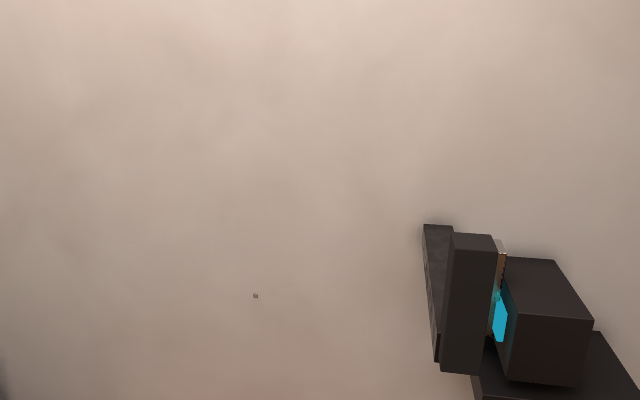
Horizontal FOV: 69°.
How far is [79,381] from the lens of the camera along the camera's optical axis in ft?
4.240

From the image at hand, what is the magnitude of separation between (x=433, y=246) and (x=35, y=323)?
1.072 m

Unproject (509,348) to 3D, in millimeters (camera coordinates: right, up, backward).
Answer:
(332, -260, -815)

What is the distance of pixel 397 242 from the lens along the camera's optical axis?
39.37 inches

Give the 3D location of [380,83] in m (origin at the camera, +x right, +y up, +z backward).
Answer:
(0.116, 0.224, -0.894)

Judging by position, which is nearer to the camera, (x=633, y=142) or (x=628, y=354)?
(x=633, y=142)

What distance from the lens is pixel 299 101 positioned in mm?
930

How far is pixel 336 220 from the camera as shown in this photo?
3.298ft

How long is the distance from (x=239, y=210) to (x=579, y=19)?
74.9 cm

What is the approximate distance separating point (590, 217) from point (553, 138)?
181 mm

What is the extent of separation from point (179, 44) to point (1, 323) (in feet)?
3.067

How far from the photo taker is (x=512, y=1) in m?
0.812

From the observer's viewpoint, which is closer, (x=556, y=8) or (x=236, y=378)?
(x=556, y=8)

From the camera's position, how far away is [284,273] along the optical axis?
1071 mm

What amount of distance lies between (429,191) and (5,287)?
1.110 m

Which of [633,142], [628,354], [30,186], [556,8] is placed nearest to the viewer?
[556,8]

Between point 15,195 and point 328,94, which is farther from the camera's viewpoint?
point 15,195

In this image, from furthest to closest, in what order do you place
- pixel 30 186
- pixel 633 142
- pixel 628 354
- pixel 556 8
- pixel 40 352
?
pixel 40 352, pixel 30 186, pixel 628 354, pixel 633 142, pixel 556 8

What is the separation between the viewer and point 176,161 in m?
1.018

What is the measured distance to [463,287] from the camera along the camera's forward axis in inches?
22.14

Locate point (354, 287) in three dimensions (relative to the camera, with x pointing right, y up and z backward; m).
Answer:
(0.078, -0.198, -1.054)

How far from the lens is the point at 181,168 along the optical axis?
3.352 ft

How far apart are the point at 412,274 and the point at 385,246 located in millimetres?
88
